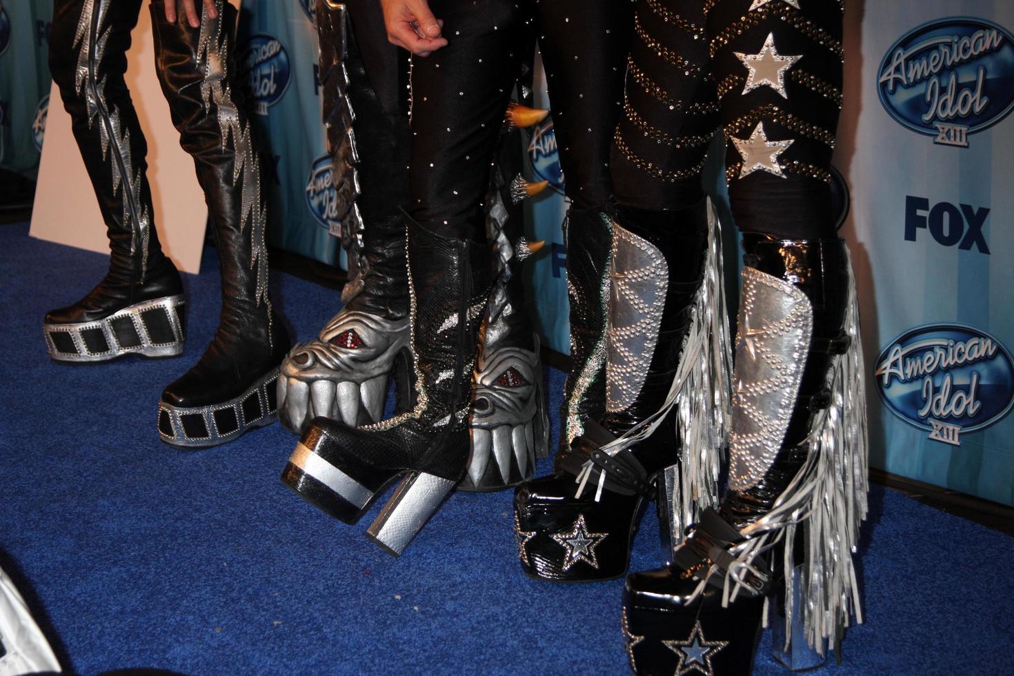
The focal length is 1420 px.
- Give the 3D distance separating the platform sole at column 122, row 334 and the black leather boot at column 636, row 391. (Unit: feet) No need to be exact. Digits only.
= 4
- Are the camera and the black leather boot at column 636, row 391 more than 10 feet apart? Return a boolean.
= false
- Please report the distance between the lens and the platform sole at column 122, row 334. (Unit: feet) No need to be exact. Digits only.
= 8
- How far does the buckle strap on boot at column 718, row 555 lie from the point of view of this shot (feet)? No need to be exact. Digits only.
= 5
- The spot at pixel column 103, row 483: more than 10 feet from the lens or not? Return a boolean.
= false
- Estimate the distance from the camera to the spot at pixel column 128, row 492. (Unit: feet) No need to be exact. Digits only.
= 7
